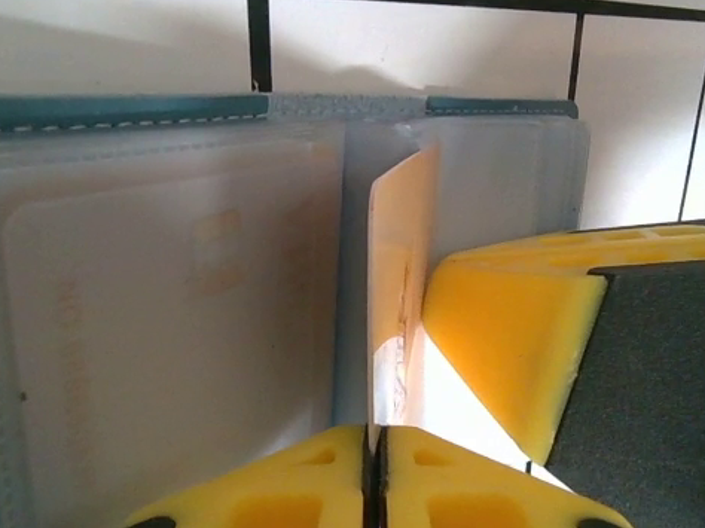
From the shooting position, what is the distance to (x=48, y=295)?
7.5cm

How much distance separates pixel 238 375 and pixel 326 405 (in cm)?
2.5

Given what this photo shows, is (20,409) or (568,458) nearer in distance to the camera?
(20,409)

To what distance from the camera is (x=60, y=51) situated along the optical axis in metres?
0.076

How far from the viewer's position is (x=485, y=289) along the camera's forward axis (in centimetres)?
11.1

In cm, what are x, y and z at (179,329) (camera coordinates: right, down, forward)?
(-2.6, 1.0, 8.9)

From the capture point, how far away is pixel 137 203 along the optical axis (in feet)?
0.258

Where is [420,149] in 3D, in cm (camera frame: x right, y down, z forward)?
(1.2, -2.1, 10.7)

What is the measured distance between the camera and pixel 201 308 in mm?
91

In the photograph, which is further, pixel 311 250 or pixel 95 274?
pixel 311 250

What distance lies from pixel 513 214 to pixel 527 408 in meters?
0.052

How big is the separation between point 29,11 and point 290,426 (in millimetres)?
80

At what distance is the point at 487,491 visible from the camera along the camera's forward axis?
0.071 m

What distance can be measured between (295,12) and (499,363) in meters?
0.071

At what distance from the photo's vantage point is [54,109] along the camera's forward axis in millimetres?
75

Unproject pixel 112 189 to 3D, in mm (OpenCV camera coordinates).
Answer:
(-31, -10, 76)

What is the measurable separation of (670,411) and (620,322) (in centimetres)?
1.7

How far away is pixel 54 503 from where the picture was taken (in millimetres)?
85

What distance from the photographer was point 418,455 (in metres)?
0.081

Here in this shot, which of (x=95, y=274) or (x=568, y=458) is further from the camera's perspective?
(x=568, y=458)
